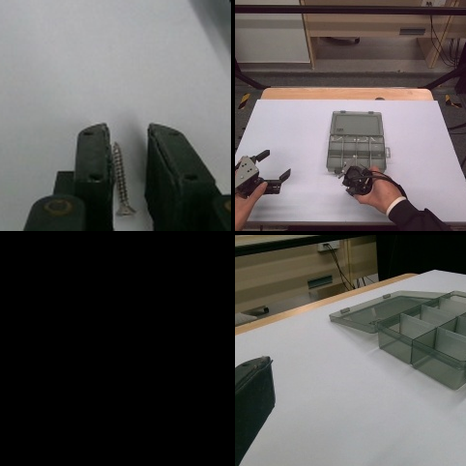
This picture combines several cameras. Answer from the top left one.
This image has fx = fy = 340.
1. Check: the spot at pixel (x=176, y=11) nearer than 7 cm to camera? Format: JSON
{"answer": false}
2. Along the viewing direction, how far away is the spot at pixel (x=35, y=157), in cm? Format: JSON
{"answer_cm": 11.6}
3. Could you check which is nearer to the camera, the tiny screw at (x=123, y=179) or the spot at pixel (x=98, y=206)? Format: JSON
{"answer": "spot at pixel (x=98, y=206)"}
4. Does the spot at pixel (x=208, y=19) fall at a range of less than 20 cm from the camera? Format: JSON
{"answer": true}
